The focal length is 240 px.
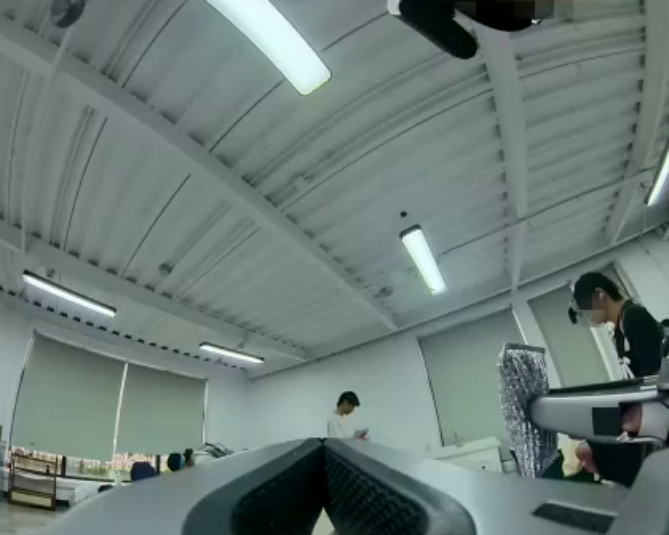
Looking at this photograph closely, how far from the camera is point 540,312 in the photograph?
113.92 inches

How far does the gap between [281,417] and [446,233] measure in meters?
4.396

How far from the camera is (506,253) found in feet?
9.181

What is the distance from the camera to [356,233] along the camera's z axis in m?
2.336

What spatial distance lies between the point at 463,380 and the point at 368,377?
1.544 m

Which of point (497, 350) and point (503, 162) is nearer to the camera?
point (503, 162)

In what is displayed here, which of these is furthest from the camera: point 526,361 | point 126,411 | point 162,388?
point 162,388

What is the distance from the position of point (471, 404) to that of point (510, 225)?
7.992ft

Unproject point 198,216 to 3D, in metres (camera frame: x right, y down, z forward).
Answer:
(-1.129, -0.467, 1.898)

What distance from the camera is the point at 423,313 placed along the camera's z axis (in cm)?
361.1

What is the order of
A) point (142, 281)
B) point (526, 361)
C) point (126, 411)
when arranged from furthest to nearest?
point (126, 411) > point (142, 281) > point (526, 361)

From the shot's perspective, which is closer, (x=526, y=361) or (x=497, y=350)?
(x=526, y=361)

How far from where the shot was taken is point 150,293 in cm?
244.2

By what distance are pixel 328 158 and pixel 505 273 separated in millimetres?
3017

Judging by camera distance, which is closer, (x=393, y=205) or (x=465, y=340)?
(x=393, y=205)

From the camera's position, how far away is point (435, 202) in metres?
2.129

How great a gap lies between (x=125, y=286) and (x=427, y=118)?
3.267 m

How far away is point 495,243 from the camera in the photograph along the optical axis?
263.8 centimetres

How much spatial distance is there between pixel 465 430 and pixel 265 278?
11.010ft

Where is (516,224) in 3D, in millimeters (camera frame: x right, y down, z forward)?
(1744, -483, 2074)

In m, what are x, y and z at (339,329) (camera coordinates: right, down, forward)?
(0.083, 1.036, 3.927)

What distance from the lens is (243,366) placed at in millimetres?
5076

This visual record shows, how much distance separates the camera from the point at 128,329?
309.1 centimetres
